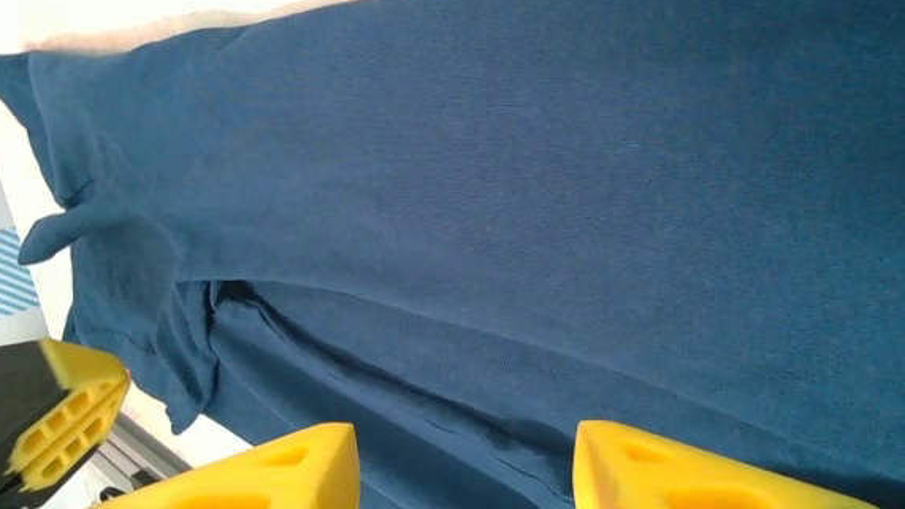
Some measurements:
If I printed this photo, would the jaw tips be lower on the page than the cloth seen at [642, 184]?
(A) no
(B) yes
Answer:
(B) yes
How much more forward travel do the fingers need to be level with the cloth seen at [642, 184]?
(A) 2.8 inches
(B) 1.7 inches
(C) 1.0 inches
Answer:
(A) 2.8 inches
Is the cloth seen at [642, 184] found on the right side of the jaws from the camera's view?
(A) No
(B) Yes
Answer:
(B) Yes
